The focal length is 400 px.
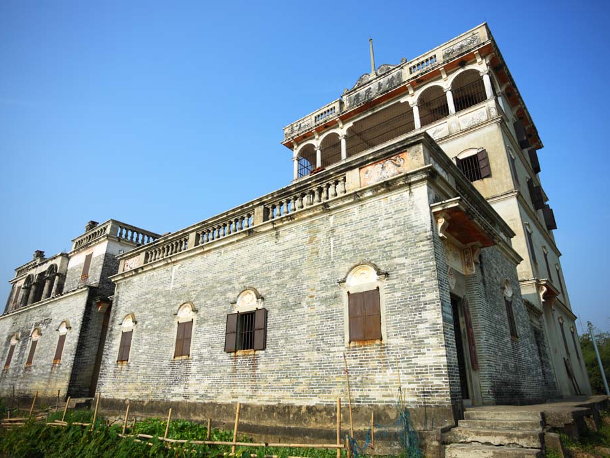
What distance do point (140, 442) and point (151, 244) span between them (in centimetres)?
760

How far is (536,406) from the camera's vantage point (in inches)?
337

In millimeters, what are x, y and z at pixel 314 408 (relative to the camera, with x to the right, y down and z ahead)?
(210, 3918, 8693)

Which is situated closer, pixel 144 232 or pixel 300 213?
pixel 300 213

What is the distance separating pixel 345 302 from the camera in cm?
899

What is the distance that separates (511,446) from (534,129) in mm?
19956

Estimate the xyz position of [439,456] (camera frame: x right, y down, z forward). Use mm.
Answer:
(2238, 3781, 6540)

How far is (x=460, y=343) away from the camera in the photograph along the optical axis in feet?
30.6

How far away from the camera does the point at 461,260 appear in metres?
10.0

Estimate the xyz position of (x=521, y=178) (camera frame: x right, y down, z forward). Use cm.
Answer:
(970, -227, 1751)

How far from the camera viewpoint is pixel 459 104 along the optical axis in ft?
62.7

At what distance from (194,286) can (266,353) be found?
413 centimetres

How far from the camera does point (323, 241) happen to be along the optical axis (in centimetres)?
998

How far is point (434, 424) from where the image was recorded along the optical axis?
7015mm

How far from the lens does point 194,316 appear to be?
1254cm

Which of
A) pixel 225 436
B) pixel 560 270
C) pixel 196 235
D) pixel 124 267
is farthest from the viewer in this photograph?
pixel 560 270

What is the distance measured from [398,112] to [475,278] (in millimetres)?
12767

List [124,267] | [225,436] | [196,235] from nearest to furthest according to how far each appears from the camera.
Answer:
[225,436], [196,235], [124,267]

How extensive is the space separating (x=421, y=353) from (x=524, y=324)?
688cm

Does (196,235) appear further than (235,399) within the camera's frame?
Yes

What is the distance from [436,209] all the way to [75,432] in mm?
11698

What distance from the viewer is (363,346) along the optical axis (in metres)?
8.36

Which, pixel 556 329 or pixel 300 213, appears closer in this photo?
pixel 300 213
